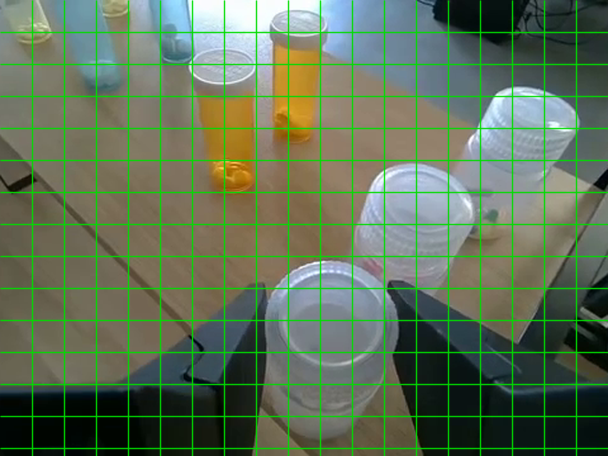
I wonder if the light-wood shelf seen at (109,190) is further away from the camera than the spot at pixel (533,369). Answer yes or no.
Yes
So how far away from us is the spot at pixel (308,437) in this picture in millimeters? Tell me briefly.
Approximately 132 mm.
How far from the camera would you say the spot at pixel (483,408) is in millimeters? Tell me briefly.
Around 63 mm.
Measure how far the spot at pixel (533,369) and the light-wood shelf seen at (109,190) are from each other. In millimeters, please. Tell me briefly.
Looks like 190 mm.
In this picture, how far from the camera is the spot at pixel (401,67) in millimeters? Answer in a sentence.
Its depth is about 2122 mm.
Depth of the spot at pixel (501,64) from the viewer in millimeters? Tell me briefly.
2189 mm from the camera.
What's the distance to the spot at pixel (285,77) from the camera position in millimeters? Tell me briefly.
Somewhere near 197 mm.
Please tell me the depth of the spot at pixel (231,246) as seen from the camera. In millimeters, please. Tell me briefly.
181 mm, roughly.
